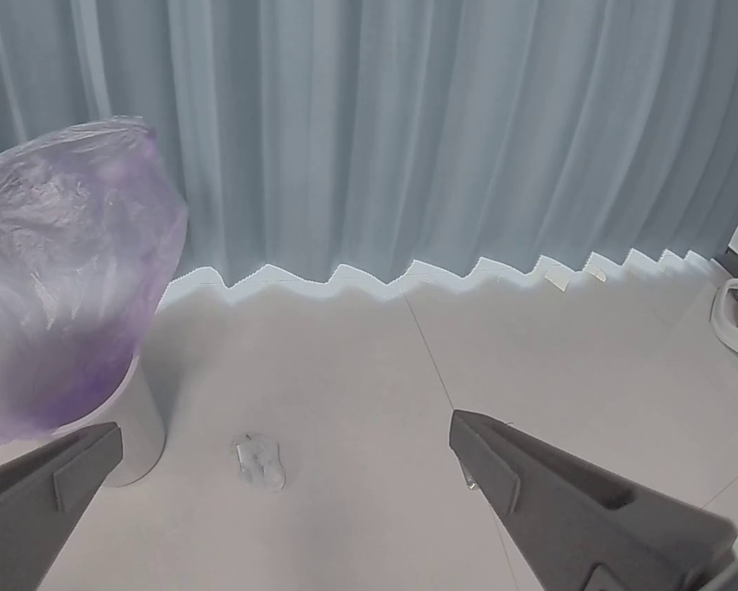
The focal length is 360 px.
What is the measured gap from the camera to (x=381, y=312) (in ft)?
2.88

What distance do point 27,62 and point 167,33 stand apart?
0.954 ft

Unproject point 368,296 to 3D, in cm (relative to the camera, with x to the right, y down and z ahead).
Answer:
(0.0, 0.2, 91.6)

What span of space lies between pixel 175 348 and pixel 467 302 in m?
0.72

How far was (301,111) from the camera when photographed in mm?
633

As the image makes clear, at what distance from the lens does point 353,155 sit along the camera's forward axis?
2.349 ft

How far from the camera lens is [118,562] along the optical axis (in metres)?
0.39

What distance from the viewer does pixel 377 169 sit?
0.75m

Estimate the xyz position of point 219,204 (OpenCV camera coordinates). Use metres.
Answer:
(-0.308, -0.188, 0.688)

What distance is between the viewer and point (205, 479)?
1.736 feet

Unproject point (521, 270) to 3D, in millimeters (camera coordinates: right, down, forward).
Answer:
(434, -65, 1009)

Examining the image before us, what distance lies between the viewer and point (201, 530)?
0.47m

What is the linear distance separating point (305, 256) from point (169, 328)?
371 mm

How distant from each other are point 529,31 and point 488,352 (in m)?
0.68

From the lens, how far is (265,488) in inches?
21.12

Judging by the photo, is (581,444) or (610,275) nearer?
(581,444)

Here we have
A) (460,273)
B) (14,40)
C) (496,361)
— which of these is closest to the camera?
(14,40)

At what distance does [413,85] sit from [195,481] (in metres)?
0.81

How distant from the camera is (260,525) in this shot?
0.49m

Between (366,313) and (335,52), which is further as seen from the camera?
(366,313)

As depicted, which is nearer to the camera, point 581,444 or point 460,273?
point 581,444

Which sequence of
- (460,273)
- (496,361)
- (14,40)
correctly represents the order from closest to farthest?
(14,40), (496,361), (460,273)

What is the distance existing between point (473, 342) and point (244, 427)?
526 mm
